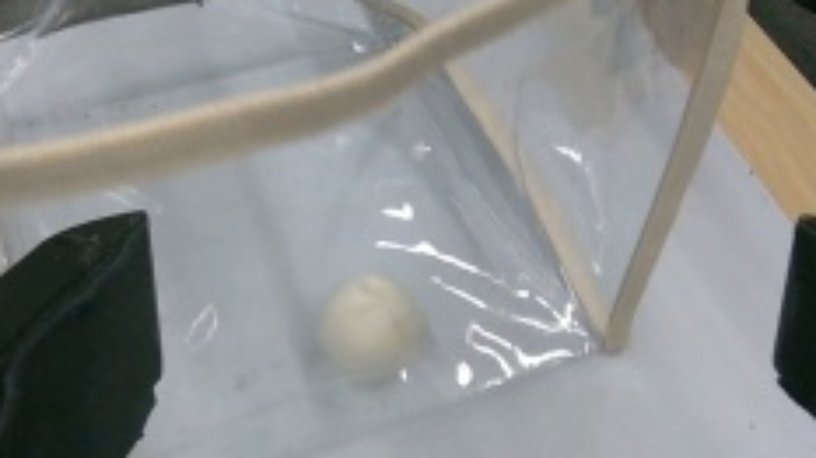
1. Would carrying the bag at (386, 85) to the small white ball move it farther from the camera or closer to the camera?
farther
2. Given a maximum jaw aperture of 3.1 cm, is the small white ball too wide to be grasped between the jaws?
yes
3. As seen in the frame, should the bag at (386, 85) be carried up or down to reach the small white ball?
down
